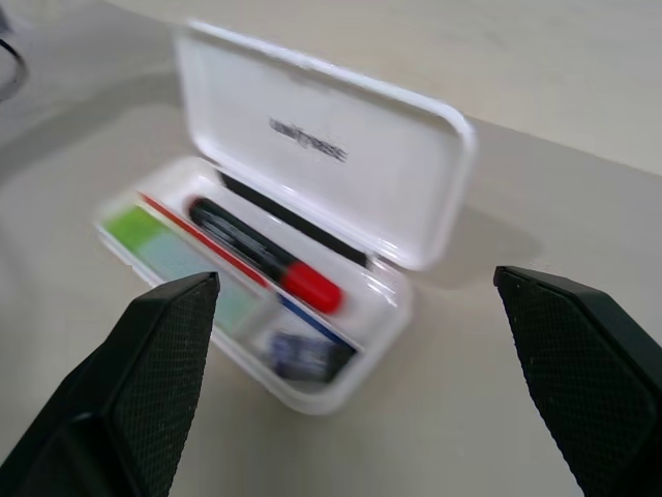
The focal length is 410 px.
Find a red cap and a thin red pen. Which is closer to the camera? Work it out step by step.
Red cap: pixel (308, 285), depth ≈ 22.4 cm
Thin red pen: pixel (204, 239), depth ≈ 25.0 cm
Depths: 22.4 < 25.0
Answer: red cap
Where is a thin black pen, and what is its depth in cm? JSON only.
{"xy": [290, 220], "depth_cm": 26.5}
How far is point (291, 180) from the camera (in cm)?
26.1
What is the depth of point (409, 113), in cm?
18.6
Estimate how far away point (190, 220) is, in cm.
26.8
